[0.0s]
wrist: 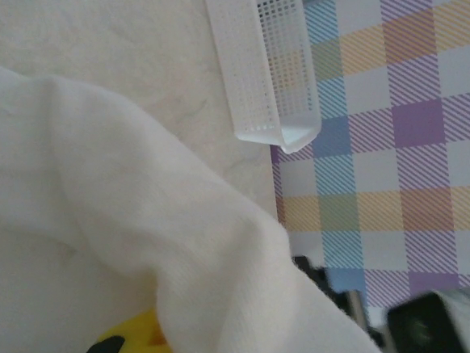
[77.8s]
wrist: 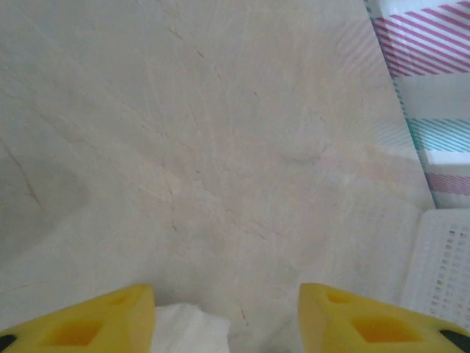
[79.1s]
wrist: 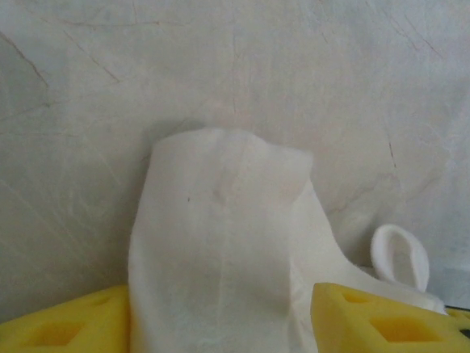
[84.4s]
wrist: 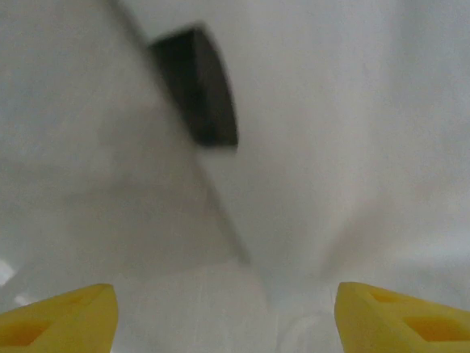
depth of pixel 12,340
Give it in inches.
2.7 inches
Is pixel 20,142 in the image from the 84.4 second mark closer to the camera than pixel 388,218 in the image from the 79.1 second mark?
yes
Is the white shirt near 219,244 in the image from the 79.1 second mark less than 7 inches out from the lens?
yes
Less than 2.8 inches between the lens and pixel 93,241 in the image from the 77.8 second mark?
no
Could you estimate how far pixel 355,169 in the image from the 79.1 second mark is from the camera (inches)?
6.0 inches
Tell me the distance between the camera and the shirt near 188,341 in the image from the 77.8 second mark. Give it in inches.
6.7 inches
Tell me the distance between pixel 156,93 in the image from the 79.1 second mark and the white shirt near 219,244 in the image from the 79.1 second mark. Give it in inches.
1.8 inches
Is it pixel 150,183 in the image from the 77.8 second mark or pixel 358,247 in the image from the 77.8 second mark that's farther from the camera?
pixel 358,247 in the image from the 77.8 second mark
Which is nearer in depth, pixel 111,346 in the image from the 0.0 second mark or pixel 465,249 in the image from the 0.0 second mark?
pixel 111,346 in the image from the 0.0 second mark
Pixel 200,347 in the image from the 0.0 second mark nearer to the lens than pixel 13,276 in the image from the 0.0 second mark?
yes
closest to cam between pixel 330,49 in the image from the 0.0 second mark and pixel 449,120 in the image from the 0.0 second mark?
pixel 449,120 in the image from the 0.0 second mark
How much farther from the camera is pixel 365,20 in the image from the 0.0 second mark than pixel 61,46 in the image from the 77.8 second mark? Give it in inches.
22.8 inches
